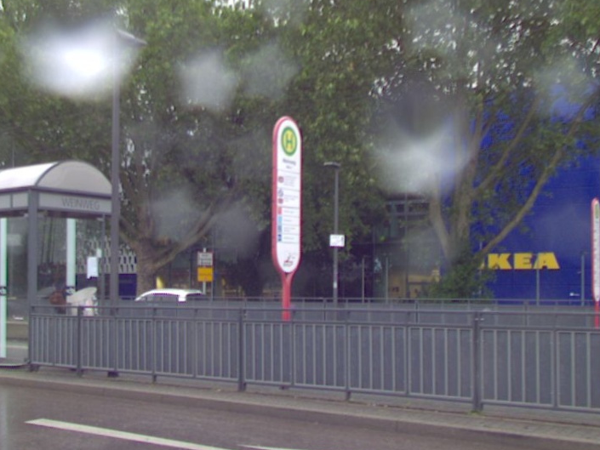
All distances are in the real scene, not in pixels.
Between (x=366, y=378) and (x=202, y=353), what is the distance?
2209mm

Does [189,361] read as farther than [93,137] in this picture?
No

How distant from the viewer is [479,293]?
35.0 metres

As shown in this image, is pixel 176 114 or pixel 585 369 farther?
pixel 176 114

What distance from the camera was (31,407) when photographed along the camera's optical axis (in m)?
11.6

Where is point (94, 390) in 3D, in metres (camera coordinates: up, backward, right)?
(-1.99, -10.29, -2.56)

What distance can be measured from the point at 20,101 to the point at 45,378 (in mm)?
30337

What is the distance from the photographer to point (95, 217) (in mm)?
13985

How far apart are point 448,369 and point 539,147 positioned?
79.4ft

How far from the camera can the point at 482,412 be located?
815 centimetres

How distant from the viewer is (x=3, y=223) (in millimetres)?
12539

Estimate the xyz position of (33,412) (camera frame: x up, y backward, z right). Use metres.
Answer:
(-2.65, -11.84, -3.86)

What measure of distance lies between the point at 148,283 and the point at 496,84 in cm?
2235

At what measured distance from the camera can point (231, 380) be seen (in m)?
9.90

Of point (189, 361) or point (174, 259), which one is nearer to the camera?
point (189, 361)

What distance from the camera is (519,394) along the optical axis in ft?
26.1

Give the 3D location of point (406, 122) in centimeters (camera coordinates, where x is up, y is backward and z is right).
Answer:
(337, -2981, 353)

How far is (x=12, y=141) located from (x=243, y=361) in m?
41.4

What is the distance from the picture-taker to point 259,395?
9.46 meters

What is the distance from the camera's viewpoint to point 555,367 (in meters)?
7.80

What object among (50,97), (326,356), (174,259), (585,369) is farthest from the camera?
(174,259)

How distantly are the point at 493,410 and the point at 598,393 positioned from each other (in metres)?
0.96

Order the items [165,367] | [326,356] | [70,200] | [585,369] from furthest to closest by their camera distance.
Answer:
1. [70,200]
2. [165,367]
3. [326,356]
4. [585,369]
